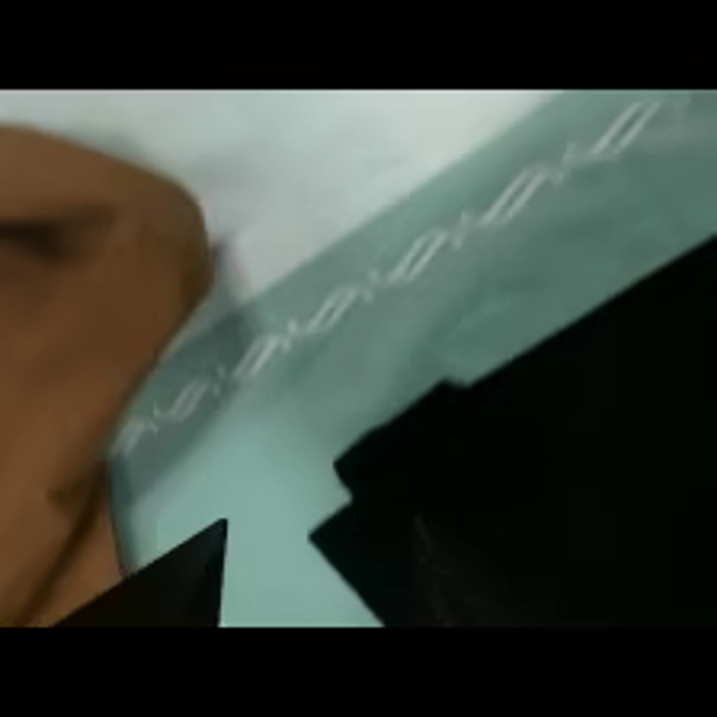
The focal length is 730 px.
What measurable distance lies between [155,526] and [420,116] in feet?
0.620

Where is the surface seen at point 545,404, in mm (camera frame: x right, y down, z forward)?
(72, 2, 227)

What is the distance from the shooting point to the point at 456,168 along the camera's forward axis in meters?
0.231

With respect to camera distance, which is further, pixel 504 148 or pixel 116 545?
pixel 116 545

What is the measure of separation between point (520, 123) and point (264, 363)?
116mm

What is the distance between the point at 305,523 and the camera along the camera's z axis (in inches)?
10.88

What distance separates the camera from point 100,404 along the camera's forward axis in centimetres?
28.7

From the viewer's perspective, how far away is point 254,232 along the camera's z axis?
258 millimetres

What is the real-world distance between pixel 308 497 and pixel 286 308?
0.071m

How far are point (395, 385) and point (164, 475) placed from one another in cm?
10.6

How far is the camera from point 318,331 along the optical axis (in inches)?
10.07

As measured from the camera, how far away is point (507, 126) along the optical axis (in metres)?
0.222

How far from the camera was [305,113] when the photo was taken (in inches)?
9.58

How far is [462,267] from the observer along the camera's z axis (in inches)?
9.29

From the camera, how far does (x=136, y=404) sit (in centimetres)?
29.3

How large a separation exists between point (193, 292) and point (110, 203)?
43 mm

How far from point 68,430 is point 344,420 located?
114 millimetres

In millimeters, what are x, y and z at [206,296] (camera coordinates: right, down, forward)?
(-39, -38, 271)

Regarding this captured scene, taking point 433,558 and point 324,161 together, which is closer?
point 433,558

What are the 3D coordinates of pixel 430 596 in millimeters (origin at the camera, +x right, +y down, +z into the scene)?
(28, 47, 174)
